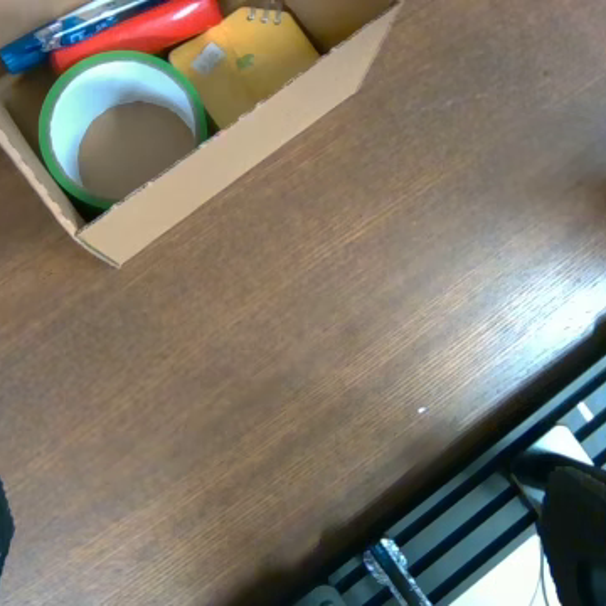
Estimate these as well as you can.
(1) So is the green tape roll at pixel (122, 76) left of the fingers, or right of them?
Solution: left
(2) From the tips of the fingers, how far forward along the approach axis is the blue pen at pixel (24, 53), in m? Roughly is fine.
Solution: 0.27
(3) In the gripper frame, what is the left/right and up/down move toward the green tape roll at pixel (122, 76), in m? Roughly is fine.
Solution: left 0.09, up 0.05
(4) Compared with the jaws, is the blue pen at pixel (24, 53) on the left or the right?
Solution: left
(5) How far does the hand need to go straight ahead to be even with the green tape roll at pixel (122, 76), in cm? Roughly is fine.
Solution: 27
